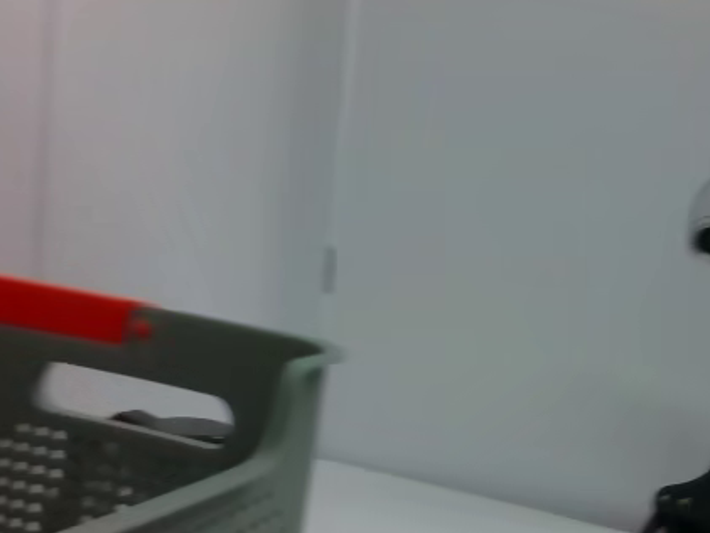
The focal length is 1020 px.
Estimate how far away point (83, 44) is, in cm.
62.9
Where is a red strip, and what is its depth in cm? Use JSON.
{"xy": [16, 294], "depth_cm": 52.8}
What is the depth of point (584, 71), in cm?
90.1
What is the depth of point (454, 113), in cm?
93.5
